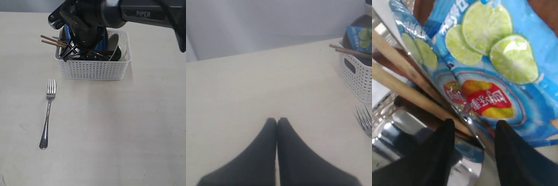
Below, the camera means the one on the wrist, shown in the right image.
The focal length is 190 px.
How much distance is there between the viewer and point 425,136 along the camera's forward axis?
0.125 metres

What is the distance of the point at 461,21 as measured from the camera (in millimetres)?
92

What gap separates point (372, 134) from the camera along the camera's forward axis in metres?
0.122

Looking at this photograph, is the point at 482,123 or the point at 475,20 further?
the point at 482,123

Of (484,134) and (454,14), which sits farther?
(484,134)

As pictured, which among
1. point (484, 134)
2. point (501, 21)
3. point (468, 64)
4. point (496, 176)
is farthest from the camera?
point (496, 176)

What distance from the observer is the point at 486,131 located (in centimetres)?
15.3

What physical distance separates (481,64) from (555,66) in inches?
1.49

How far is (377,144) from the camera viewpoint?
121 mm

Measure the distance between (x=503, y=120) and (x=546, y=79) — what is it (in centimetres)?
3.8

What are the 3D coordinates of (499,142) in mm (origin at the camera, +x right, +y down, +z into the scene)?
(19, 27, 104)

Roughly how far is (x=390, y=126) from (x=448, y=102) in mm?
38

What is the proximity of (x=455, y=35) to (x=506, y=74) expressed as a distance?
3.4 centimetres

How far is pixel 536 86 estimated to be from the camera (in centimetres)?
9.5

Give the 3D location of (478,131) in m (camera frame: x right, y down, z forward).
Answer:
(0.010, 0.029, 0.145)

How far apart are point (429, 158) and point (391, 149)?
59mm

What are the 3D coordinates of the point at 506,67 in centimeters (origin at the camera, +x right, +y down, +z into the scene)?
(2.1, -1.3, 9.4)

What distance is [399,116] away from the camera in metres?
0.120

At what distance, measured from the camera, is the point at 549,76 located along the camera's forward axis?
0.306ft

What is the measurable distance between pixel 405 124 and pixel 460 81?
4.4cm

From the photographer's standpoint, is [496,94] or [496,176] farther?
[496,176]

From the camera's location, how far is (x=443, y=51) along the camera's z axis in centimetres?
11.2

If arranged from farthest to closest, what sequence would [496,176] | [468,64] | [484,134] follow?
1. [496,176]
2. [484,134]
3. [468,64]
